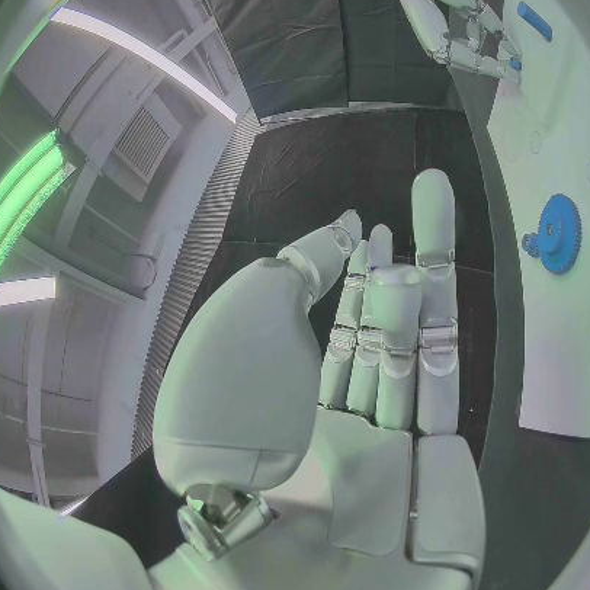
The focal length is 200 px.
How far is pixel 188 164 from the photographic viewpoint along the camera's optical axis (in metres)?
1.62

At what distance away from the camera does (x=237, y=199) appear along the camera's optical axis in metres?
1.17

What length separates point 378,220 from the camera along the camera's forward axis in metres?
0.72

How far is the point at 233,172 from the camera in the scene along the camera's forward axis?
1289 millimetres

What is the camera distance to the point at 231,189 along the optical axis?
1232mm

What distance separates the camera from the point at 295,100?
39.60 inches

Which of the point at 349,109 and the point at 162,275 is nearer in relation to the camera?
the point at 349,109

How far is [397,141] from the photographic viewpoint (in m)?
0.77

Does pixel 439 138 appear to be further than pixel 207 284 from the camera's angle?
No

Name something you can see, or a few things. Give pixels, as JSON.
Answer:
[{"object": "gear", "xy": [555, 224]}]

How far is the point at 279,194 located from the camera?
3.284 feet

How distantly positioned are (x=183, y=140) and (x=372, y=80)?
193.9 cm

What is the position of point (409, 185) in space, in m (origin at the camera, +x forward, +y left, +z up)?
(0.692, -0.474, 0.372)

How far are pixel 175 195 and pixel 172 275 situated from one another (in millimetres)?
696

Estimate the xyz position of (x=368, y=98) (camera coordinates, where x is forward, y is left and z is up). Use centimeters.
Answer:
(86.8, -40.6, 91.1)

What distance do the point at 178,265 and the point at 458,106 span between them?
197.9 centimetres

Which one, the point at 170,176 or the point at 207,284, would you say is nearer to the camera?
the point at 207,284

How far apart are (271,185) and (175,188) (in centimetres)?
120.0
